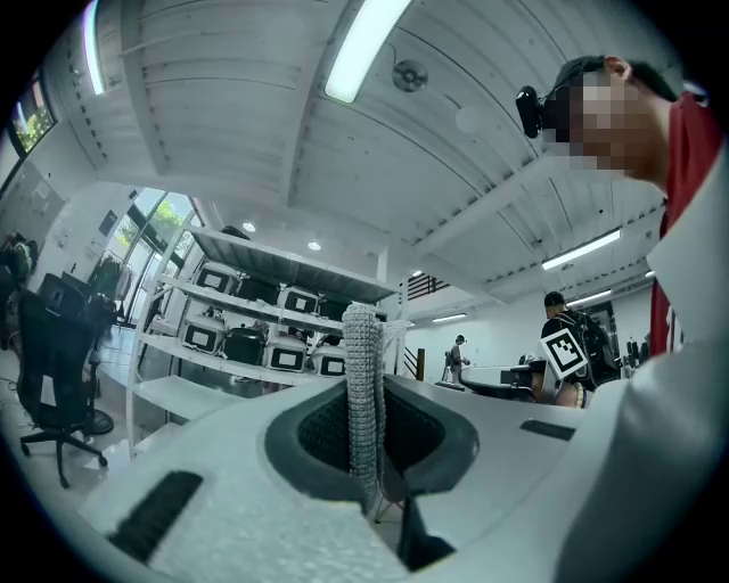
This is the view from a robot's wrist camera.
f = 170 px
[request] Need the closer of the spot at pixel [324, 355] and the spot at pixel [439, 185] to the camera.
[reply] The spot at pixel [324, 355]
[request] Say the depth of the spot at pixel [455, 206]. I need it in m.
[reply] 1.84 metres
[request] How far does the spot at pixel [229, 288] lie from the point of view of this shot, in m?
[reply] 1.10 metres
[request] What's the length of the vector from the spot at pixel [324, 355] to the spot at pixel [508, 330], in m?
[reply] 4.43 metres
[request] The spot at pixel [378, 243] is how far from the camera, in m?
[reply] 2.39 metres
[request] how far away is the spot at pixel [422, 279] from the spot at pixel [439, 185]
I need it in m.
[reply] 3.97 metres
